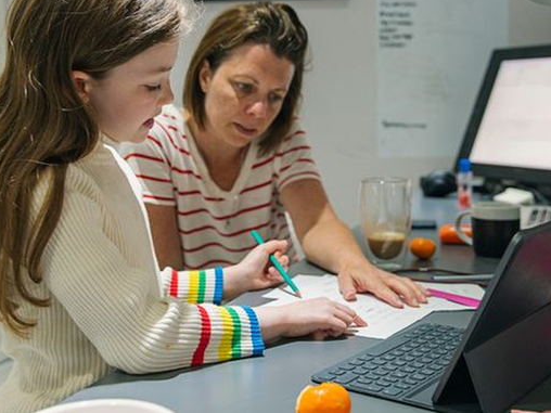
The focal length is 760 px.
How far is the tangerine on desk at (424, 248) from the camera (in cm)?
143.9
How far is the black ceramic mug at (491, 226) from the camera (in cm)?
144.7
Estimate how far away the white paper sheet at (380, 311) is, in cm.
111.7
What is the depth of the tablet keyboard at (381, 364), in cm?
83.0
